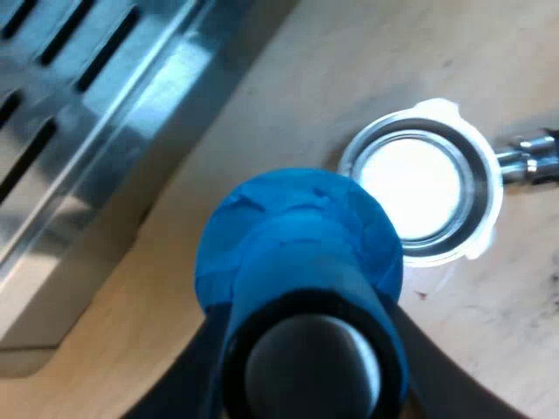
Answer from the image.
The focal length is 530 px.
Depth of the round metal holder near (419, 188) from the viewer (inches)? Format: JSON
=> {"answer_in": 8.5}
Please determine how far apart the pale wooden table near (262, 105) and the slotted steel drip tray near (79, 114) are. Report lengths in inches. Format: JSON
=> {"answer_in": 3.3}
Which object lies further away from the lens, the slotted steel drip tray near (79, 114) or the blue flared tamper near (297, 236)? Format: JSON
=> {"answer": "slotted steel drip tray"}
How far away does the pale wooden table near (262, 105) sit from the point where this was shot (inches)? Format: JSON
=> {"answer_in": 9.4}
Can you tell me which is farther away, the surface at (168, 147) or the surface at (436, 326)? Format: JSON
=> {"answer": "surface at (436, 326)"}
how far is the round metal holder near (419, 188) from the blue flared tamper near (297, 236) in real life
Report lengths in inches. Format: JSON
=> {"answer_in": 4.9}
